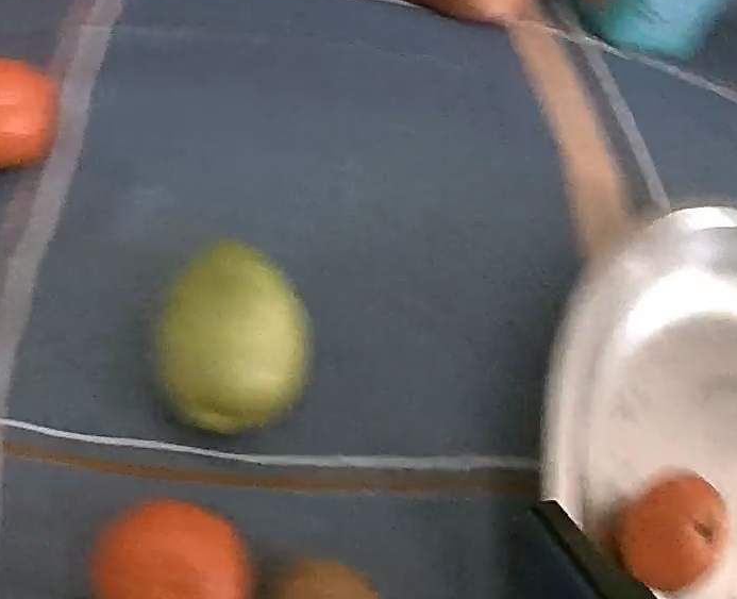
From this vantage point, how far off is the surface at 285,353?

6.3 in

Looking at this photo, what's the depth of the surface at 392,408?

7.4 in

Which is at less depth: the surface at 188,571 or the surface at 281,16?

the surface at 188,571

what is distance of the surface at 149,547 to the camera

5.1 in

